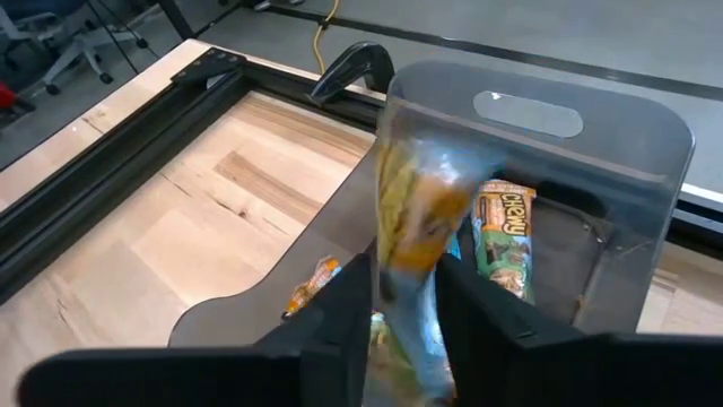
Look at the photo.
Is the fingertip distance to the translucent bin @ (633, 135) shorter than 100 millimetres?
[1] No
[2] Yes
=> 1
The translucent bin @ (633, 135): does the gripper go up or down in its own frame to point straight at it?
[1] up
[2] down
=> 1
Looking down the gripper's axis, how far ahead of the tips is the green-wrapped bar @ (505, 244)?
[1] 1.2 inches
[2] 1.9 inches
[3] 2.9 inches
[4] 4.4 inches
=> 3
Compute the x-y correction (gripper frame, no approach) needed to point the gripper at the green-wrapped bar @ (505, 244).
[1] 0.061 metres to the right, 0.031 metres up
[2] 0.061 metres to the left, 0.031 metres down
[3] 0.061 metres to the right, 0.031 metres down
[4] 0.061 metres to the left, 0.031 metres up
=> 3
